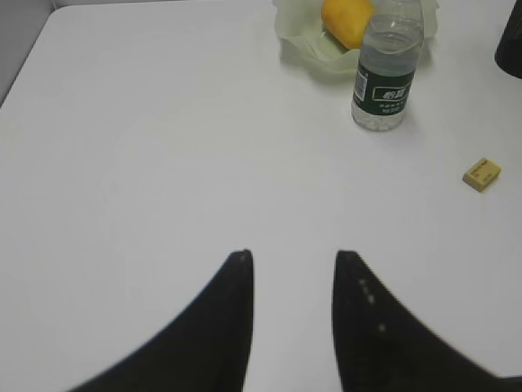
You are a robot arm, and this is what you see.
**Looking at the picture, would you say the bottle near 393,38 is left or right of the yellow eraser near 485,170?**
Left.

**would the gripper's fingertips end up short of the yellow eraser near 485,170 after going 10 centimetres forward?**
Yes.

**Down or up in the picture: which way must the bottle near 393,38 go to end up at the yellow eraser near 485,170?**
Down.

